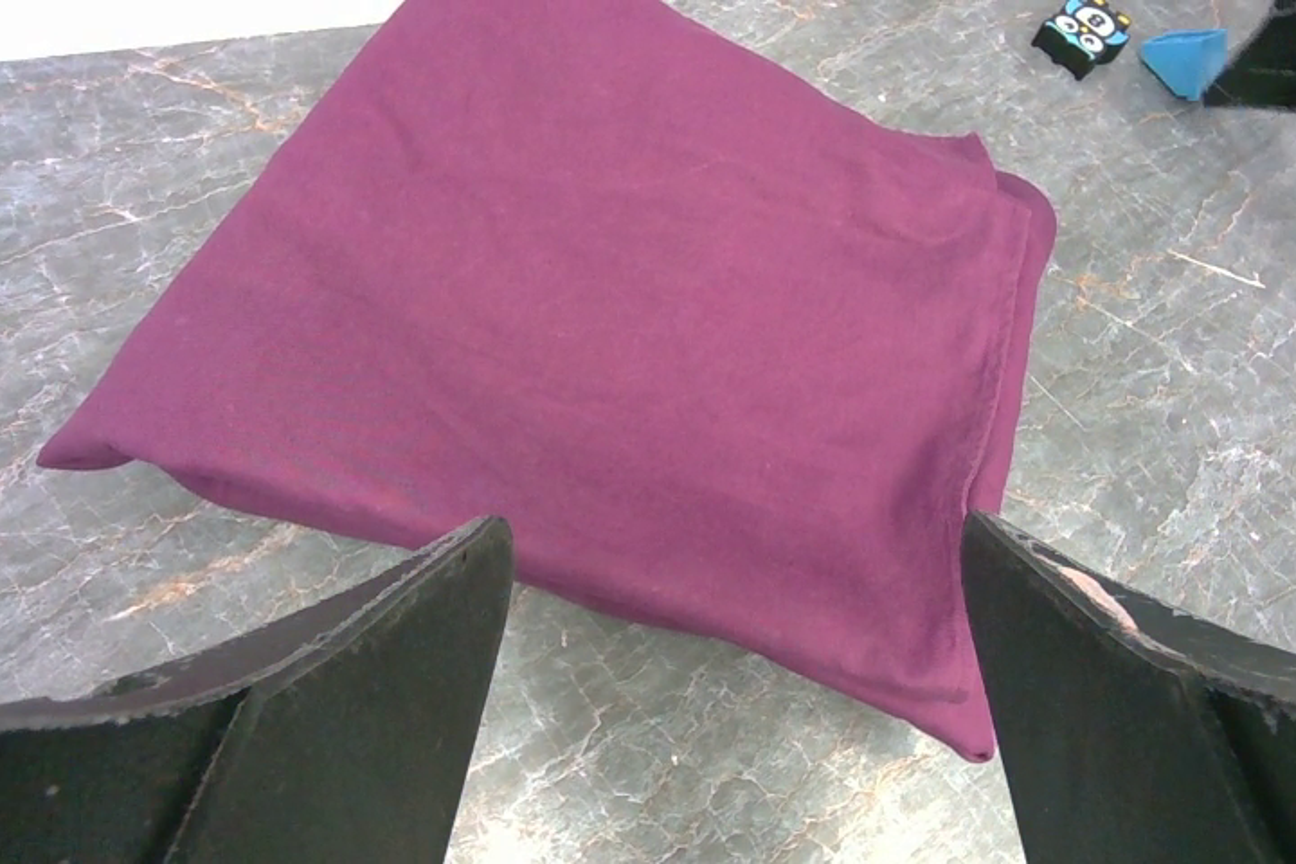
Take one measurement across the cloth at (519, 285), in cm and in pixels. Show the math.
Physical span ≈ 35.3 cm
Opposite edges: (242, 198), (1011, 442)
Span in the image = √((1011 - 242)² + (442 - 198)²) = 807 px
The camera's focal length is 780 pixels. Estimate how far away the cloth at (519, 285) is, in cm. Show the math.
Distance from the camera = focal length · physical span / span in the image = 780 · 35.3 / 807 = 34.1 cm
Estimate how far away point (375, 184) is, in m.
0.351
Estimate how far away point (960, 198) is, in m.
0.398
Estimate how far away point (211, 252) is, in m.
0.317
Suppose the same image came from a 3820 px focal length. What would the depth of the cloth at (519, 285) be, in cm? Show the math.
Distance from the camera = focal length · physical span / span in the image = 3820 · 35.3 / 807 = 167.1 cm
